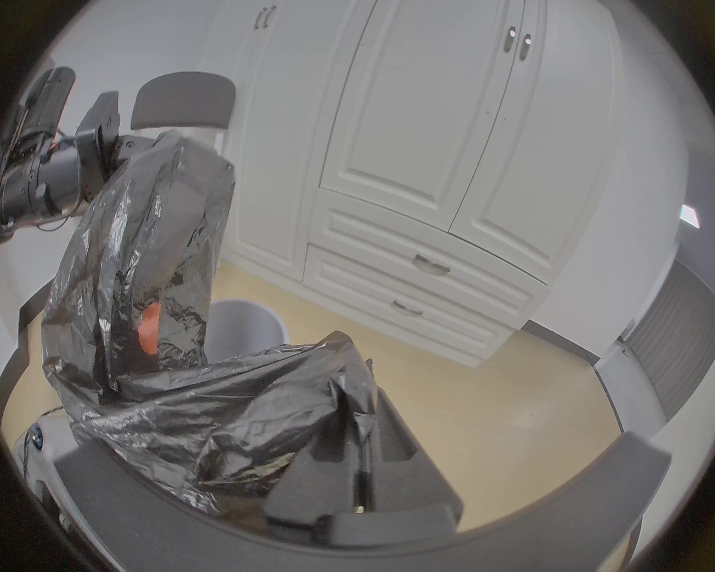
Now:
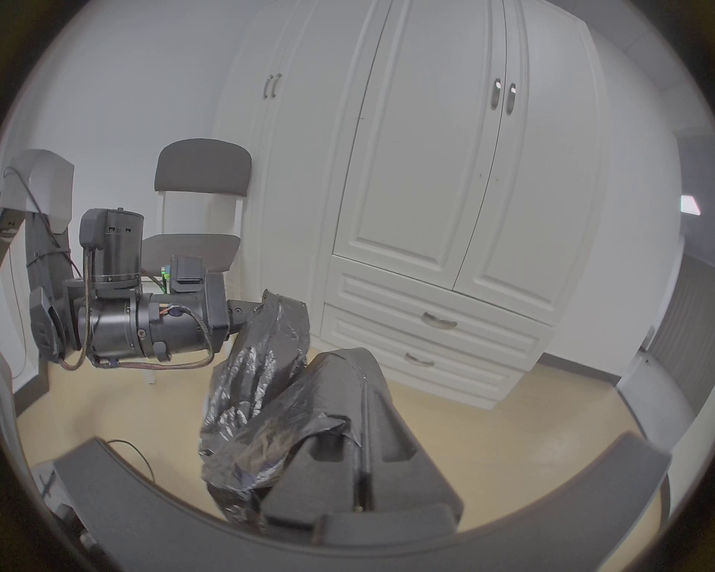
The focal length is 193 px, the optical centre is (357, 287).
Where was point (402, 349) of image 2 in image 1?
[389, 296]
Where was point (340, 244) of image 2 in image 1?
[327, 176]
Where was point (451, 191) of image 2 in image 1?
[455, 126]
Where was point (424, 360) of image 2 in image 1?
[412, 309]
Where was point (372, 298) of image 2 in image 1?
[361, 236]
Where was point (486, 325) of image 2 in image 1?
[480, 274]
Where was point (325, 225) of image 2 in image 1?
[312, 155]
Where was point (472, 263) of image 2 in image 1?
[472, 205]
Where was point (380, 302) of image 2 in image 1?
[368, 241]
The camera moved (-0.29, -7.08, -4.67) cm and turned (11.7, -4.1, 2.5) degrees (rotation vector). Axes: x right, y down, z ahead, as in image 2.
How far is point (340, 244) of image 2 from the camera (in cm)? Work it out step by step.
Match in image 1: (327, 176)
Lens distortion: too large to triangulate
Estimated depth: about 62.5 cm
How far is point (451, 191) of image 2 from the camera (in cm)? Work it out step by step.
Match in image 1: (455, 126)
Lens distortion: too large to triangulate
Estimated depth: about 46.3 cm
